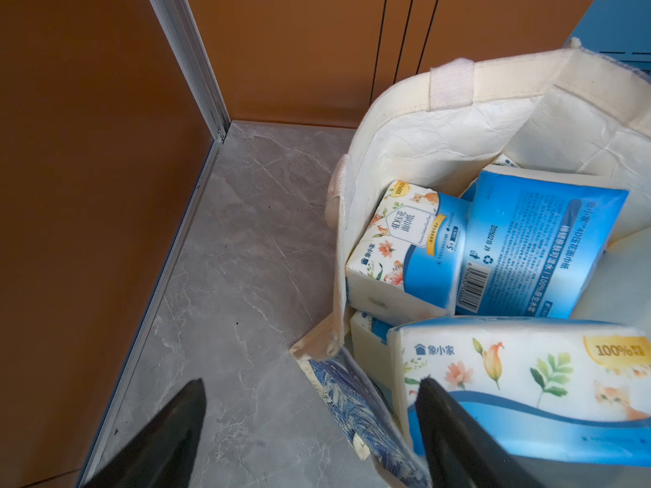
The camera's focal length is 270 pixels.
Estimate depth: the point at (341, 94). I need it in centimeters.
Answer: 54.2
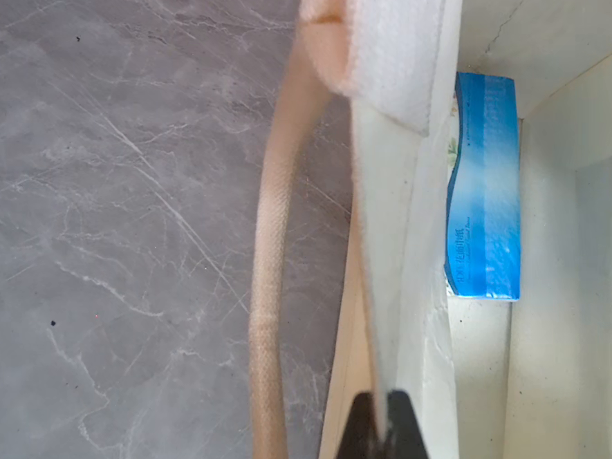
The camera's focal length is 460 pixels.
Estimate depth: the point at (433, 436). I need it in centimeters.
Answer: 13.8
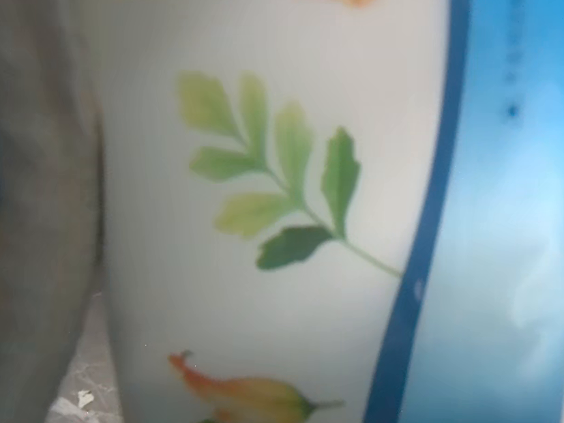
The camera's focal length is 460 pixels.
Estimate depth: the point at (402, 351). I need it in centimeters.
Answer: 5.8
